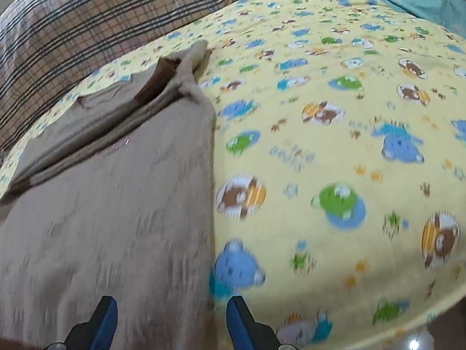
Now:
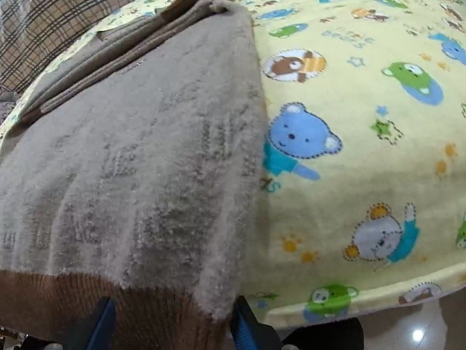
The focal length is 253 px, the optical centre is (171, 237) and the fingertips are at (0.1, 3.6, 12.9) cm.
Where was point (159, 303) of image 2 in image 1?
out of view
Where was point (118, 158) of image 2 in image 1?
[108, 271]
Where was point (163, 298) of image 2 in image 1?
out of view
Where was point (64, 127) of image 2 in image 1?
[55, 213]
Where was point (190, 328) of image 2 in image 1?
out of view
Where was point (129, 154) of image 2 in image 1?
[117, 270]
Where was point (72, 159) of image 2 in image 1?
[67, 253]
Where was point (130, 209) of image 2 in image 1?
[120, 315]
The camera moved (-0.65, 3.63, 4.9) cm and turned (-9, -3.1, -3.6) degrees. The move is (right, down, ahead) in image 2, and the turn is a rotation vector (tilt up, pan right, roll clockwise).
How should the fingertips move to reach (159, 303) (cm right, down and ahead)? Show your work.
Match in image 1: out of view, so can't triangulate
Depth: about 11.9 cm
Right of the camera = (x - centre x) * depth / focal length = (159 - 171) * 11.9 / 253 = -0.6 cm
Down from the camera = (y - centre y) * depth / focal length = (303 - 237) * 11.9 / 253 = 3.1 cm
Offset = (right, down, depth) - fingertips = (-0.6, 3.1, 11.9) - (0.1, 3.6, 12.9) = (-0.7, -0.5, -1.0) cm
If I closed now, would that point be between the fingertips? yes
